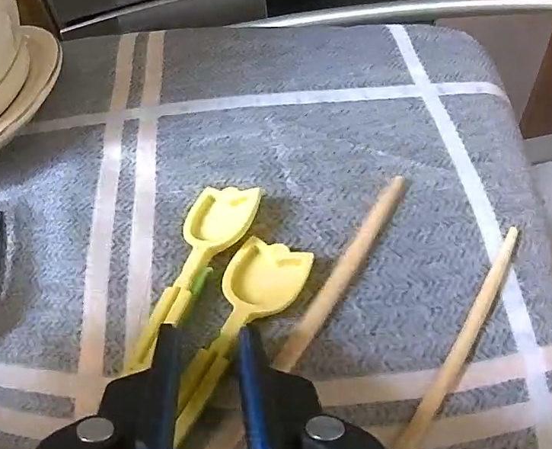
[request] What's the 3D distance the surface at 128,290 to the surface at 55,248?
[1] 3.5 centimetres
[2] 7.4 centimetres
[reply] [1]
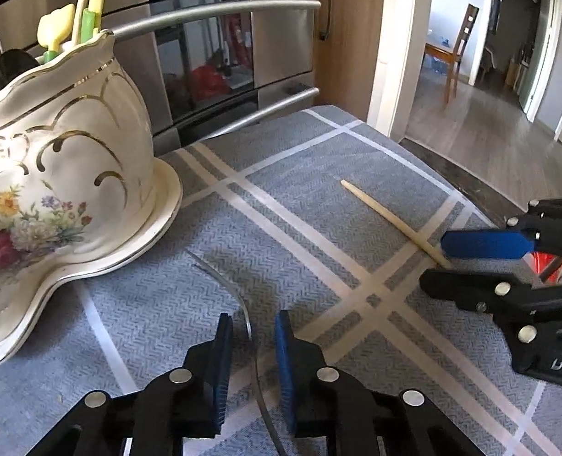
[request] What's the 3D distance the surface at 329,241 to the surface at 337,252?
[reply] 0.9 centimetres
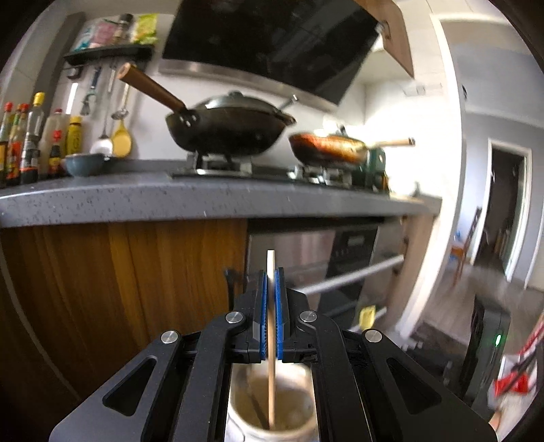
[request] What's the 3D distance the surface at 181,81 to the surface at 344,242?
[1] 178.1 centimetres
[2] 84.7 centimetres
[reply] [2]
